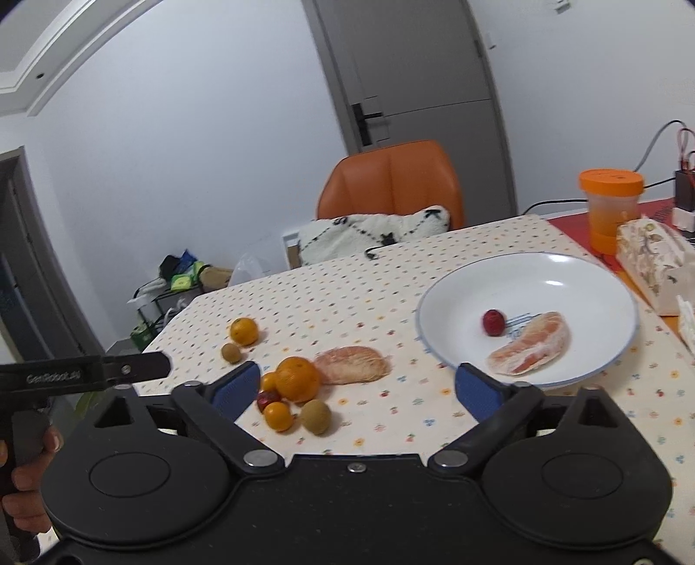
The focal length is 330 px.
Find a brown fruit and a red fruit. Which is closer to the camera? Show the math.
Brown fruit: at (315, 417), depth: about 22.7 cm
Red fruit: at (493, 318), depth: about 26.4 cm
Compare the depths: 22.7 < 26.4
Closer: brown fruit
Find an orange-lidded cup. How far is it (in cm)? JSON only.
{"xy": [613, 191], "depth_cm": 28.6}
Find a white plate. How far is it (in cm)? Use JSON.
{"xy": [522, 285], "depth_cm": 30.8}
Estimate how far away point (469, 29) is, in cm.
121.2
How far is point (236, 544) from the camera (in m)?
0.03
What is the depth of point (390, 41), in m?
1.28
